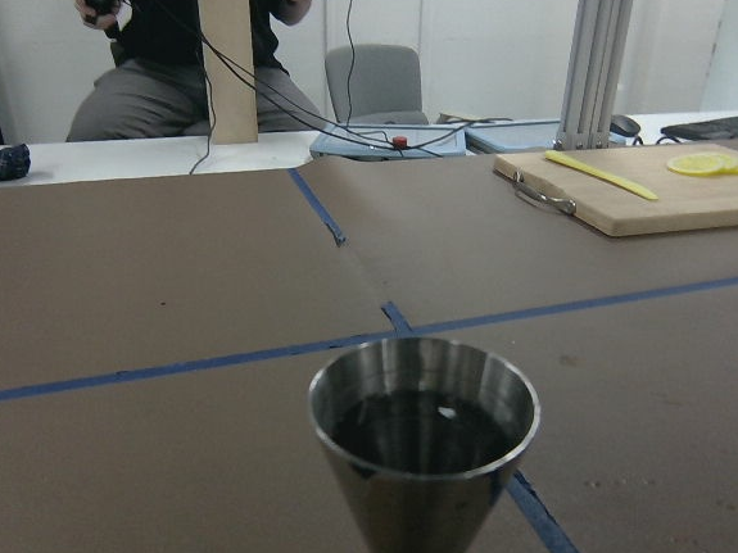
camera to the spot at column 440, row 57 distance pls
267.7cm.
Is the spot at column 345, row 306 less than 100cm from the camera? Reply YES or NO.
YES
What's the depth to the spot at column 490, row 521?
I'd estimate 24.0cm.
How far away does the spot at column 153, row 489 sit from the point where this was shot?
Around 25.7cm.
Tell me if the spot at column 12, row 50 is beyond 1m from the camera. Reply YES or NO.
YES
